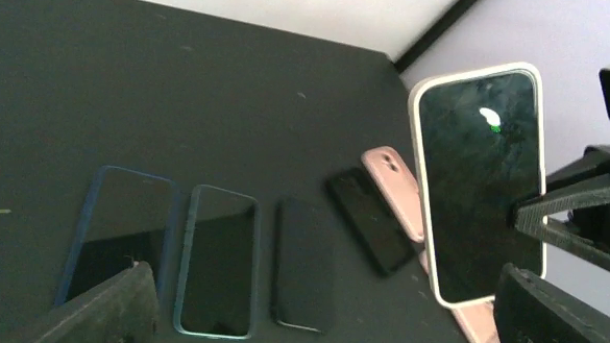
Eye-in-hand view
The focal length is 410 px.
How far does the hand have to reach forward to get level with the blue phone near (216, 293)? Use a full sentence. Answer: Projected onto the approach axis, the distance from the fingertips to the blue phone near (216, 293) comes to 205 mm.
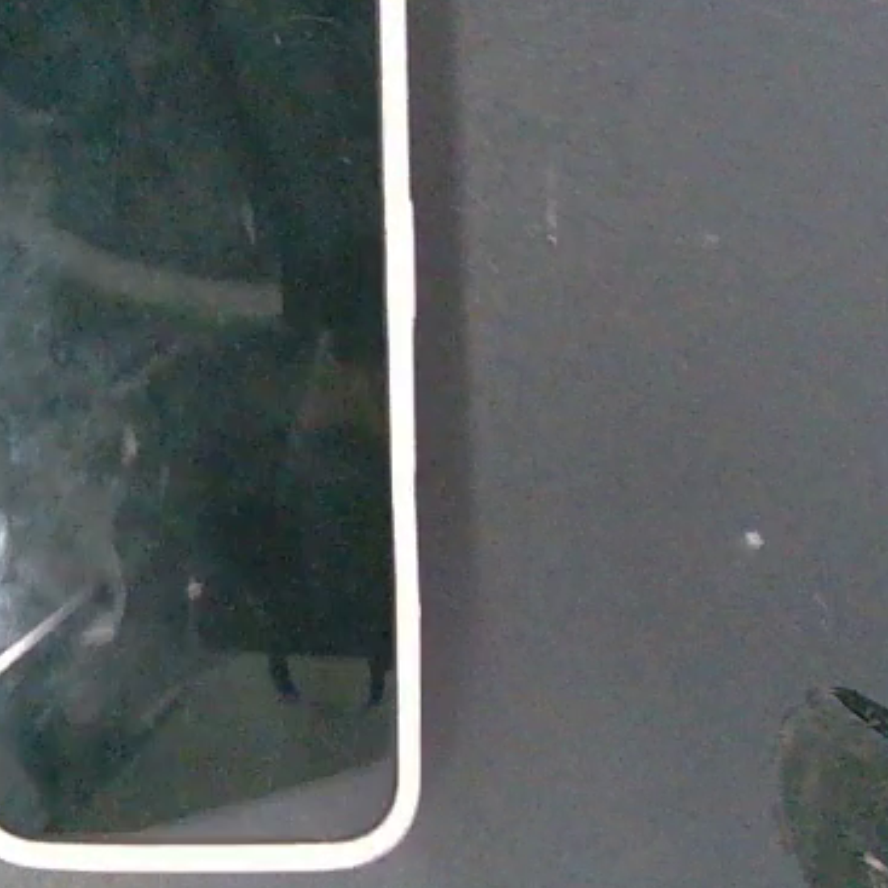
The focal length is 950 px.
How far does the hand have to reach forward to get level with the phone near (151, 56)? Use a full sentence. Answer: Projected onto the approach axis, the distance from the fingertips to the phone near (151, 56) comes to 79 mm.
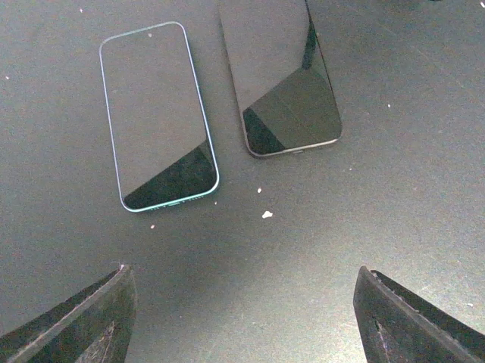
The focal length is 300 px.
How far does the hand have to reach forward to get level with the phone near (165, 165)? Use a full sentence. Answer: Projected onto the approach axis, the distance from the fingertips to the phone near (165, 165) comes to 124 mm.
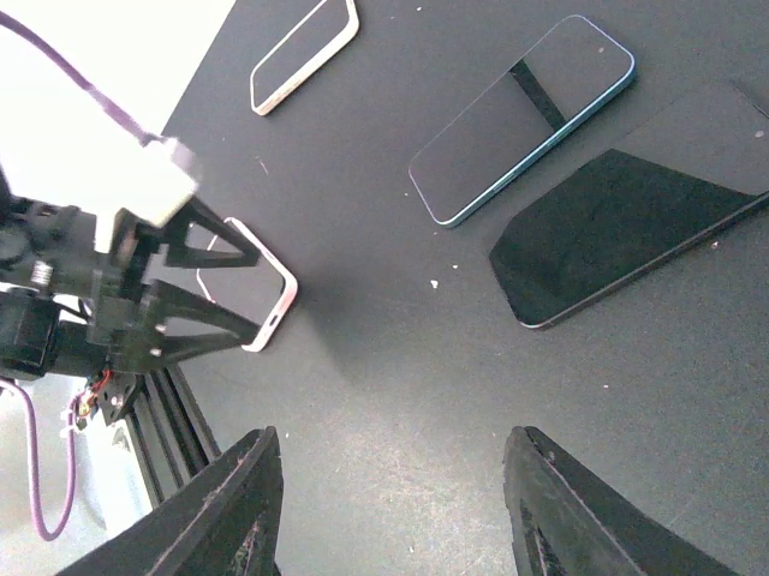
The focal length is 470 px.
How far does the hand have to reach forward to get level with the phone near (578, 66)? Use a full sentence. Answer: Projected onto the approach axis, the distance from the fingertips to the phone near (578, 66) comes to 247 mm.
